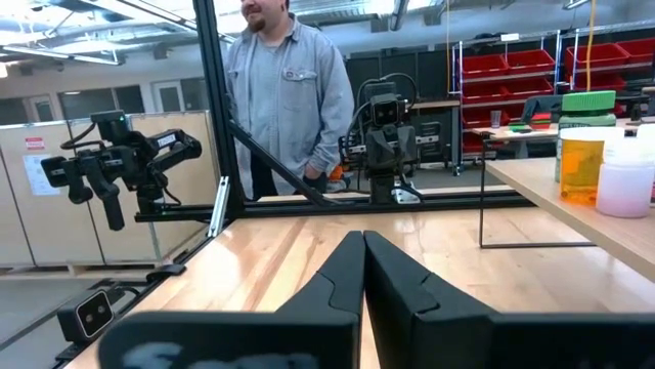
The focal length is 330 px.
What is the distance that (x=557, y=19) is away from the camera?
3.912 m

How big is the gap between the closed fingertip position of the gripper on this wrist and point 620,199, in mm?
266

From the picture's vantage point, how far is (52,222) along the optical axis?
2.391 meters

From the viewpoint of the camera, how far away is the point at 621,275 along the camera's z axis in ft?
1.431

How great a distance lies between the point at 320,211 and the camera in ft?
2.547

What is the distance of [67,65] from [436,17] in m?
4.930

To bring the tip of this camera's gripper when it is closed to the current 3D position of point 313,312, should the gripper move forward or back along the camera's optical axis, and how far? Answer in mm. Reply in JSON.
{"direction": "back", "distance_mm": 53}

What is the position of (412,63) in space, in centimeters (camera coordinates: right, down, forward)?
(105.1, -154.1, 414.3)

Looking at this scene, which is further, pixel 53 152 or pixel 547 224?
pixel 53 152

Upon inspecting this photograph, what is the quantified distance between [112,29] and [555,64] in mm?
5482

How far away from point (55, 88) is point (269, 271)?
215.30 inches

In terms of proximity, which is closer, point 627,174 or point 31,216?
point 627,174

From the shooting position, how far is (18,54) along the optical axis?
426.5 cm

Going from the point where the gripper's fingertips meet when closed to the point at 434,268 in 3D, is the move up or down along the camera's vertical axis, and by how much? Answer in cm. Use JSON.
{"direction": "down", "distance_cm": 10.6}

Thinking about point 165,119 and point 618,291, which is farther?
point 165,119

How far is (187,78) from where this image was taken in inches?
175.04

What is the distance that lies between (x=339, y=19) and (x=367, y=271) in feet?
16.048

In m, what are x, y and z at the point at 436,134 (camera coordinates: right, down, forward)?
(0.189, -0.090, 0.584)

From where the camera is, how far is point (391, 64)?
13.677 feet

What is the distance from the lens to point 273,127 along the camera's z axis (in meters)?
0.988

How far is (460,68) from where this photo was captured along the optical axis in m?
3.772

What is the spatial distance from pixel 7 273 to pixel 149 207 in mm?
2722

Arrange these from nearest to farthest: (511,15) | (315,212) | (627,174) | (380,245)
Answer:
(380,245)
(627,174)
(315,212)
(511,15)

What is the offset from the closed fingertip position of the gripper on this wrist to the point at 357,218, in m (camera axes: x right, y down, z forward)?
(0.053, 0.055, 0.629)

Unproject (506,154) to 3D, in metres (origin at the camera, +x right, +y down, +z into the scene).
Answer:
(1.602, -0.286, 2.982)

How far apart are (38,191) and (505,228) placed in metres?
2.971

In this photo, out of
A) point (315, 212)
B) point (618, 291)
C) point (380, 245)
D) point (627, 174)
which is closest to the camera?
point (380, 245)
